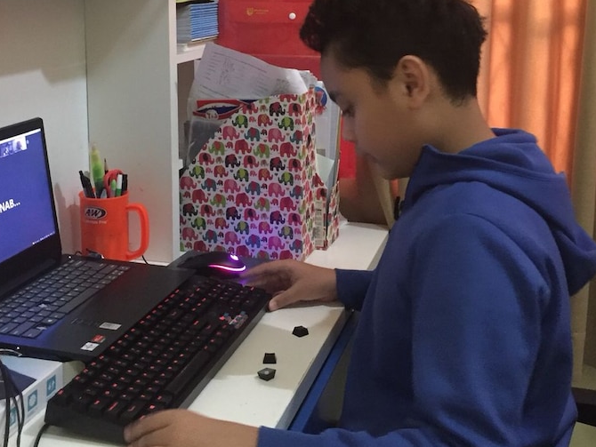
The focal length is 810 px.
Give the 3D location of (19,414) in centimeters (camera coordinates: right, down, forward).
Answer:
(-30, 20, 86)

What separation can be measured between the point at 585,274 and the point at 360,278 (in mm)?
410

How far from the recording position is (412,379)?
90cm

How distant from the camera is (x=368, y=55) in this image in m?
0.98

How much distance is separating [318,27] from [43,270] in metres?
0.59

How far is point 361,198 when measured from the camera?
187cm

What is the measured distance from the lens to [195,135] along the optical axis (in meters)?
1.52

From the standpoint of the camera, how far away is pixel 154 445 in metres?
0.80

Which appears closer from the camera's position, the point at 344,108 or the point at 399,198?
the point at 344,108

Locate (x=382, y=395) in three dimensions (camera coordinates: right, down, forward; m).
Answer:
(0.11, 0.22, 1.02)

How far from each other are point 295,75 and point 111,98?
343 mm

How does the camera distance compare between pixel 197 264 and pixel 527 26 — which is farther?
pixel 527 26

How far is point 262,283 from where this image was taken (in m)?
1.34

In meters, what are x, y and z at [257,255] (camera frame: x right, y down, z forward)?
(-0.08, 0.06, 1.51)

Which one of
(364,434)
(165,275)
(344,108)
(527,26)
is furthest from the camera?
(527,26)

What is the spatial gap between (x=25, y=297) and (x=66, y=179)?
0.37 metres

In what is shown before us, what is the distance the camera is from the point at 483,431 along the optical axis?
79 cm

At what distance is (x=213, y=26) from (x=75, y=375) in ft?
3.15

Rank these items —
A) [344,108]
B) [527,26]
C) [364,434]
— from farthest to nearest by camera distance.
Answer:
[527,26], [344,108], [364,434]

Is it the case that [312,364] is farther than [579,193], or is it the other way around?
[579,193]

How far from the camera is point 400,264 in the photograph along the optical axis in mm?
941

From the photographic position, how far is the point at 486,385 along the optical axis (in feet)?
2.59

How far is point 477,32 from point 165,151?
650mm
